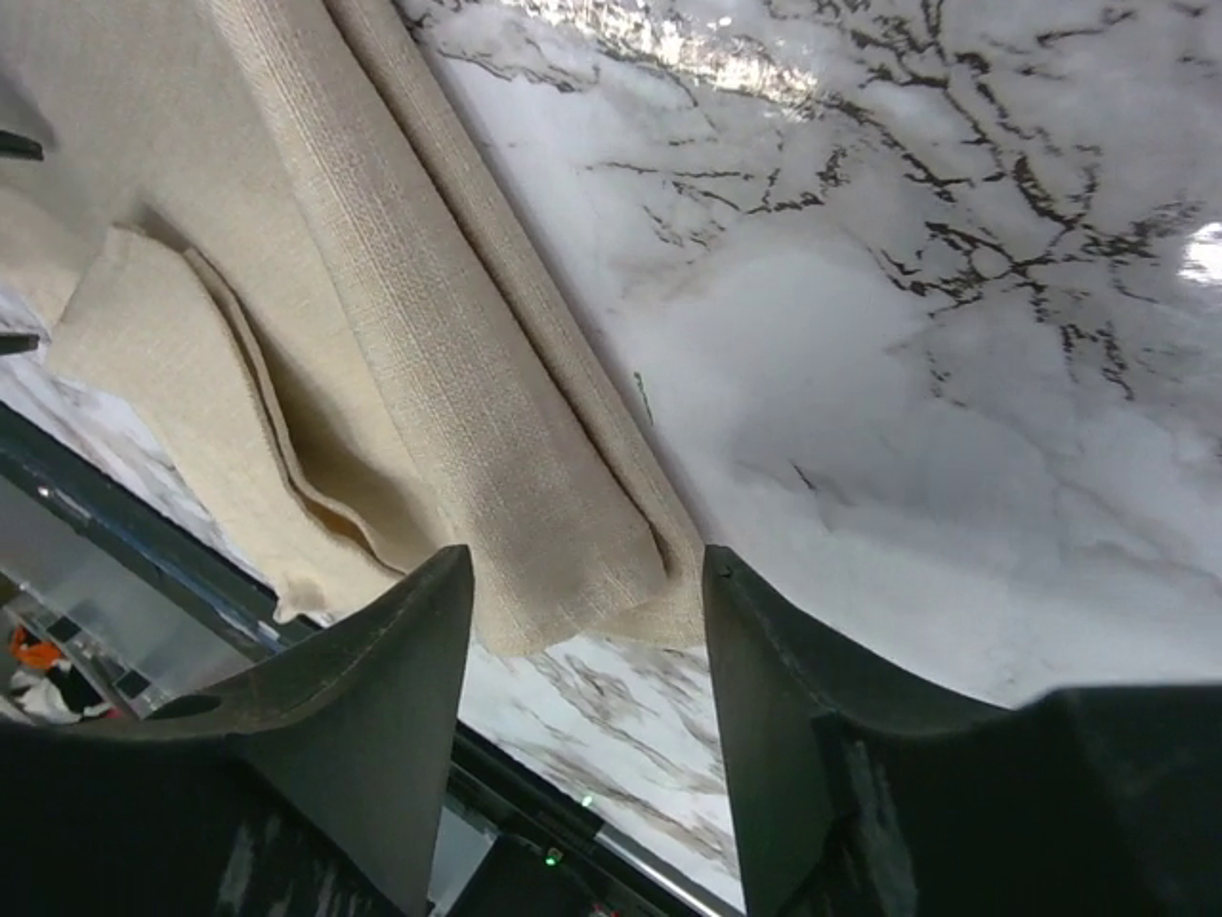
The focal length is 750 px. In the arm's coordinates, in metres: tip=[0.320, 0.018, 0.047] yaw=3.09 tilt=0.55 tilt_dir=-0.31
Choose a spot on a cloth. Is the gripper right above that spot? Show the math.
Cloth: pixel (426, 402)
Going straight down, the gripper lands at: (652, 478)
Gap right in the image ≈ -0.041 m
Gap up in the image ≈ 0.020 m
Image right, in the arm's axes = (cos(yaw), sin(yaw)) = (cos(3.09), sin(3.09)) = (-0.999, 0.052)
Image up, in the arm's axes = (-sin(yaw), cos(yaw)) = (-0.052, -0.999)
Move = gap right · image right + gap up · image up = -0.041 · (-0.999, 0.052) + 0.020 · (-0.052, -0.999) = (0.040, -0.022) m
Goal = tip + move = (0.320, 0.018) + (0.040, -0.022) = (0.360, -0.004) m
Distance to move = √(0.040² + (-0.022)²) = 0.046 m
Lined up (within 0.02 m)? 0.046 ≥ 0.02, so no
